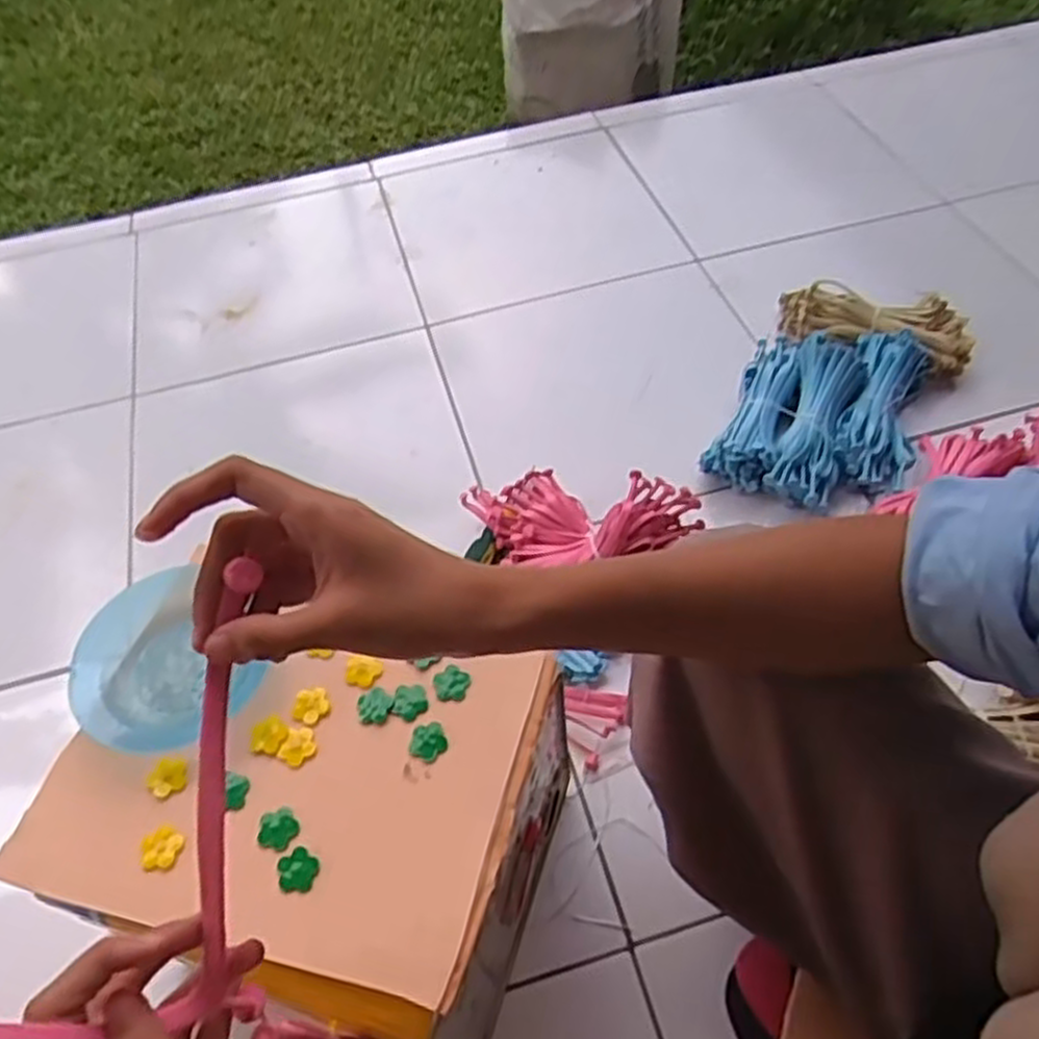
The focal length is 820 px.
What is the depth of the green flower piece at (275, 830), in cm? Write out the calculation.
Endpoints: (279, 809), (279, 852)
Actual span ≈ 2.6 cm
Apparent span = 852 − 809 = 43 px
Distance from the camera = focal length × actual span / apparent span = 820 × 2.6 / 43 = 49.6 cm
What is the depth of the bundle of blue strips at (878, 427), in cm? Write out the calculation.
Endpoints: (897, 332), (868, 497)
Actual span ≈ 18.7 cm
Apparent span = √((897 − 868)² + (497 − 332)²) = 168 px
Distance from the camera = focal length × actual span / apparent span = 820 × 18.7 / 168 = 91.3 cm
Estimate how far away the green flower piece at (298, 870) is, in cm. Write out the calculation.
Endpoints: (299, 845), (299, 893)
Actual span ≈ 2.7 cm
Apparent span = 893 − 845 = 48 px
Distance from the camera = focal length × actual span / apparent span = 820 × 2.7 / 48 = 46.1 cm
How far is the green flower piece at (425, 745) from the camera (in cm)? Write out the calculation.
Endpoints: (429, 723), (428, 764)
Actual span ≈ 2.5 cm
Apparent span = √((429 − 428)² + (764 − 723)²) = 41 px
Distance from the camera = focal length × actual span / apparent span = 820 × 2.5 / 41 = 50.0 cm
